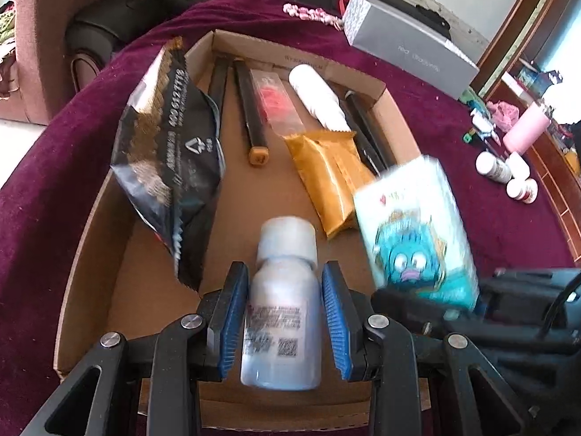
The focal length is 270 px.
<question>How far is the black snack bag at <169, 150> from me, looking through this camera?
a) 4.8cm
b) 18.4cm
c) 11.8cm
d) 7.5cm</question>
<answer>c</answer>
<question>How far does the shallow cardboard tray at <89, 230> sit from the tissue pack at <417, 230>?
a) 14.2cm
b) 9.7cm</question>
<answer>a</answer>
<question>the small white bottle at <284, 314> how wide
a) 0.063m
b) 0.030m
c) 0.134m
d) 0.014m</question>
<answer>b</answer>
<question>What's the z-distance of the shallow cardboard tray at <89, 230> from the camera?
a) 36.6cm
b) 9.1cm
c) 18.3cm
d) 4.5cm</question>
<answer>b</answer>
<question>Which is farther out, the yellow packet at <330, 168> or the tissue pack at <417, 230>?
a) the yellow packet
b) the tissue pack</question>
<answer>a</answer>
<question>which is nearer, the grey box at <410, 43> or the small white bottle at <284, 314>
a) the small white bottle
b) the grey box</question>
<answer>a</answer>
